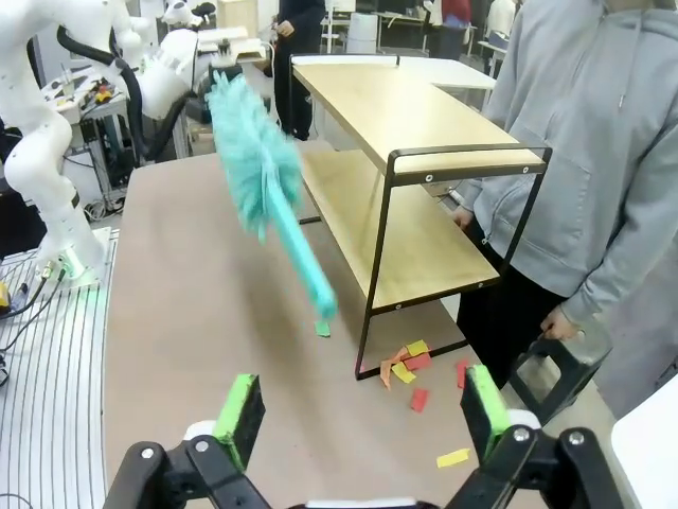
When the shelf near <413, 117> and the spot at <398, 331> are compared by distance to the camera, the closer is the shelf near <413, 117>.
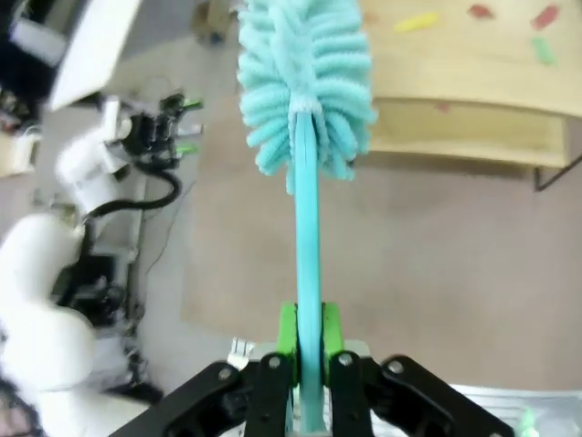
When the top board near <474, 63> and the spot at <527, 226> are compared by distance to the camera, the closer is the top board near <474, 63>.
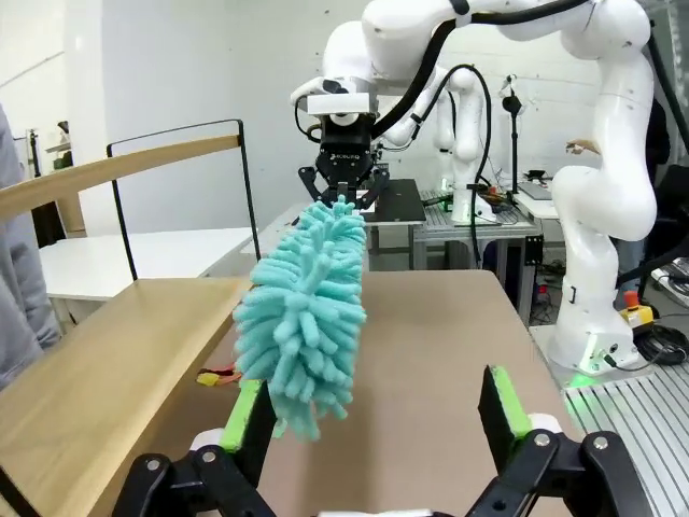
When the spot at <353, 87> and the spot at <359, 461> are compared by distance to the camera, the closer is the spot at <359, 461>.
